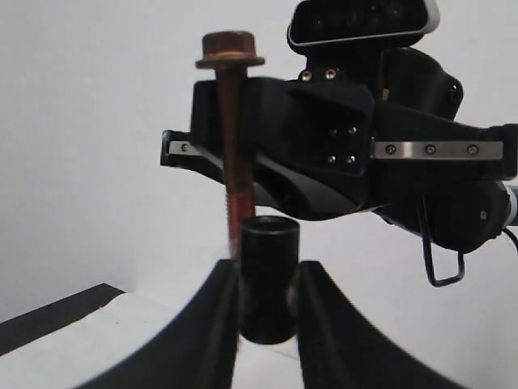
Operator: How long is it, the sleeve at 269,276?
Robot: ~3.4 cm.
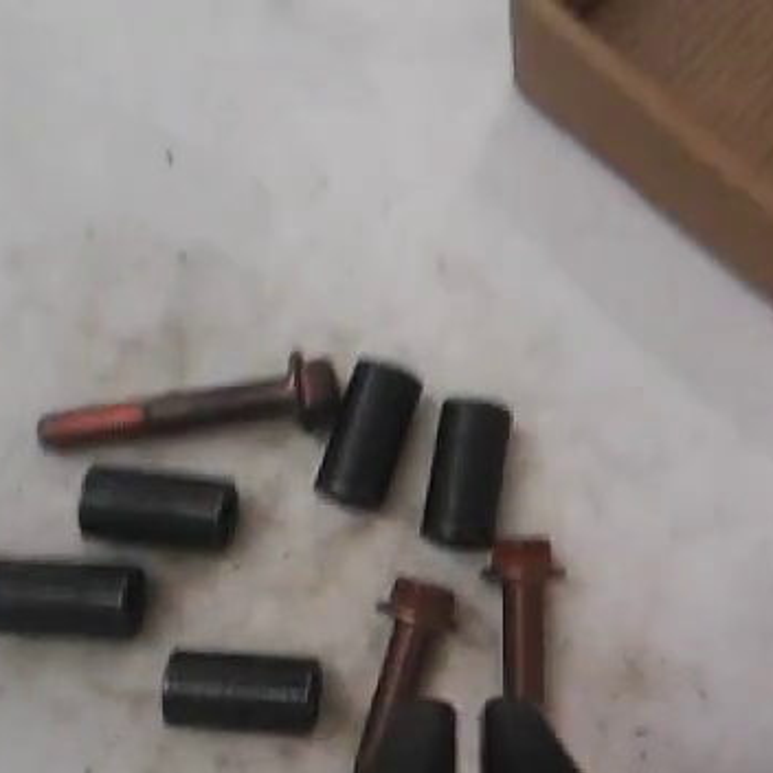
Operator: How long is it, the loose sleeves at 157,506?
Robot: ~3.6 cm.
